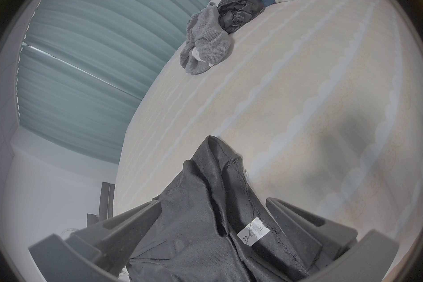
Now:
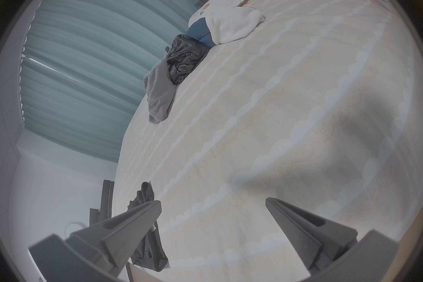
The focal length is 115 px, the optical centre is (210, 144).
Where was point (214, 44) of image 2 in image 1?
[273, 2]
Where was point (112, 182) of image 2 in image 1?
[112, 185]
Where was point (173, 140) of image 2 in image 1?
[272, 59]
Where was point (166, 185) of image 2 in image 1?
[291, 114]
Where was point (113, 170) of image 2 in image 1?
[113, 171]
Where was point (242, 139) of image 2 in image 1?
out of view
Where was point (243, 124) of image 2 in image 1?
out of view
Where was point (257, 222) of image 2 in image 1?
out of view
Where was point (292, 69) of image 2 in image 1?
out of view
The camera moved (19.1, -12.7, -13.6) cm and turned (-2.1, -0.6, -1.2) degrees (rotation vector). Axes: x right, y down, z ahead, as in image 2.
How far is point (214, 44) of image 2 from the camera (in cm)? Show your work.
Match in image 1: (273, 2)
Lens distortion: too large to triangulate
Depth ~ 29.9 cm
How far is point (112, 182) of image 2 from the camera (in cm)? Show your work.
Match in image 1: (112, 185)
Lens distortion: too large to triangulate
Depth ~ 193.9 cm
